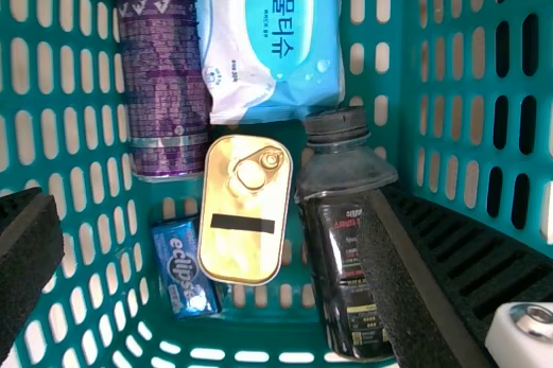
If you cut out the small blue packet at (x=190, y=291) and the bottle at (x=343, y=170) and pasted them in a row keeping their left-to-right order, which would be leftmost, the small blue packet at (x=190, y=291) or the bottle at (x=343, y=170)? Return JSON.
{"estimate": "the small blue packet"}
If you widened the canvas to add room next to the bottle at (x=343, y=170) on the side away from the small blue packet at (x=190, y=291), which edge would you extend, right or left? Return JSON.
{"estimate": "right"}
